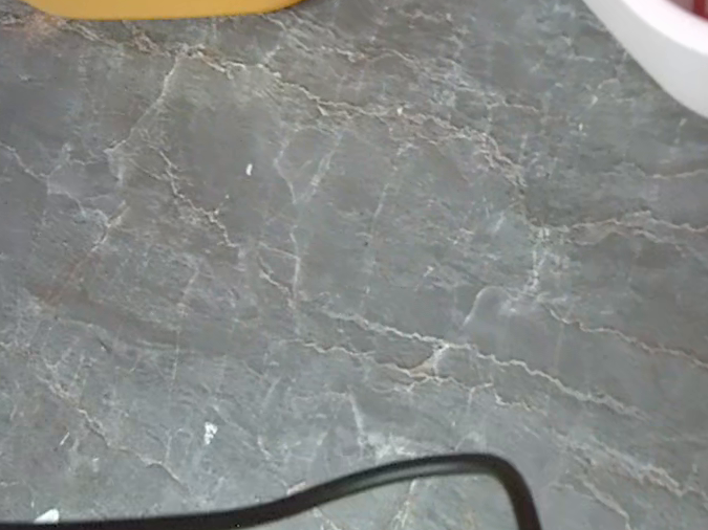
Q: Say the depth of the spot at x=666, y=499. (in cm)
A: 17.6 cm
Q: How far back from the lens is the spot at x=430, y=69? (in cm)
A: 23.2 cm
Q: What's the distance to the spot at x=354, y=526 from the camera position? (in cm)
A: 21.2 cm
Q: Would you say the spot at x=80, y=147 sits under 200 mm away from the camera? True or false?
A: false
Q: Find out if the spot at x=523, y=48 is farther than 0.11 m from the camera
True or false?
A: true
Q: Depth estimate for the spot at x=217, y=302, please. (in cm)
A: 24.7 cm
